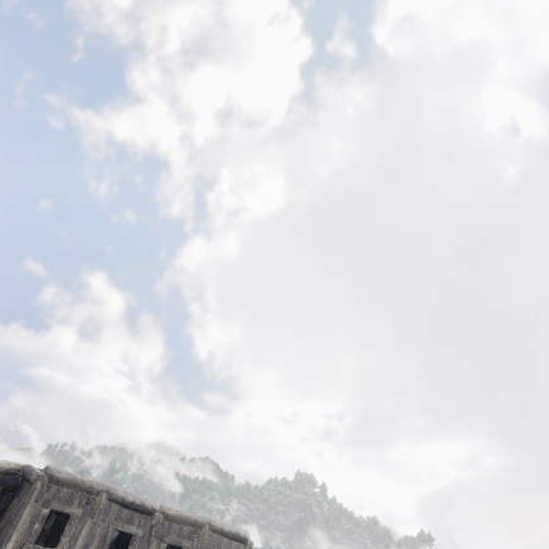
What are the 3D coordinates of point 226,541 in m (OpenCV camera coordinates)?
(-1.86, 10.40, 17.99)

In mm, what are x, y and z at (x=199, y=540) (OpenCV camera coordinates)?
(-2814, 9924, 17266)

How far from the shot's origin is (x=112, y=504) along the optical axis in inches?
618

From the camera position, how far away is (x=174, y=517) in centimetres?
1687

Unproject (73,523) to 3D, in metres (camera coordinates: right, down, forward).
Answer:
(-6.50, 7.90, 14.72)

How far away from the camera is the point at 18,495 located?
1493cm

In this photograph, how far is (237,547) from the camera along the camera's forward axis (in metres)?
18.2

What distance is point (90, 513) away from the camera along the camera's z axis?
15131mm

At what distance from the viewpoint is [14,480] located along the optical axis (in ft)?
52.0

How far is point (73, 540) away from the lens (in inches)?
573

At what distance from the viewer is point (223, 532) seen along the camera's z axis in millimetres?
17934

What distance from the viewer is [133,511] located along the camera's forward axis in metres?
16.1
